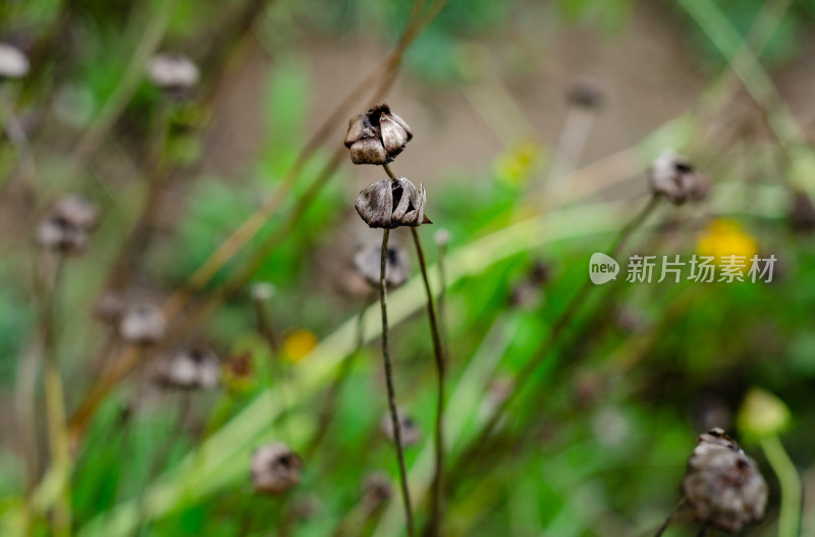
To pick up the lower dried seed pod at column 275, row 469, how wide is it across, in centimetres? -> 1.3
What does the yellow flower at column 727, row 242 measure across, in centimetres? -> 2.3
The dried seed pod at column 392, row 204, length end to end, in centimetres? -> 1.3
